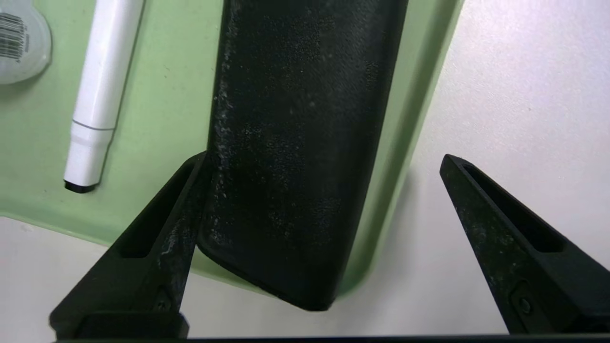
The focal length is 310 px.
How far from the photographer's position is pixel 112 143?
0.533ft

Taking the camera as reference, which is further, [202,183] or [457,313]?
[457,313]

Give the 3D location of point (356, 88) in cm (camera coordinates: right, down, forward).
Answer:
(1.9, -3.0, 11.0)

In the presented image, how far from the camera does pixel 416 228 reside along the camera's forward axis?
6.08 inches

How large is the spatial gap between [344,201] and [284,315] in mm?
90

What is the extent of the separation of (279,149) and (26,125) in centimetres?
15.2

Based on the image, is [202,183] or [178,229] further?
[202,183]

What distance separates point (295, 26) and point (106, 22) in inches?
3.66

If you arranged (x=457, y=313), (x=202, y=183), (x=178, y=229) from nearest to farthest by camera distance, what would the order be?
(x=178, y=229) → (x=202, y=183) → (x=457, y=313)

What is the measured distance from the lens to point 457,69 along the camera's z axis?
0.139 metres

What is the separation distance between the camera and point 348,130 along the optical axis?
0.113m

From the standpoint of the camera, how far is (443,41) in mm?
136

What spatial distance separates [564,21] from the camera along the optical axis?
13.0 cm

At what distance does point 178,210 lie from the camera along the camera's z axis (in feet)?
0.284

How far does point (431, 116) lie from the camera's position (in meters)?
0.144

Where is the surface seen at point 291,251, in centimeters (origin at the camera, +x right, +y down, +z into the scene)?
(-0.5, 3.1, 12.2)

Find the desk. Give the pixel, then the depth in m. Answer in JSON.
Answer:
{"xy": [514, 95], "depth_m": 0.138}

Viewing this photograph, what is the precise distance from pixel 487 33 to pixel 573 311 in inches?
4.67
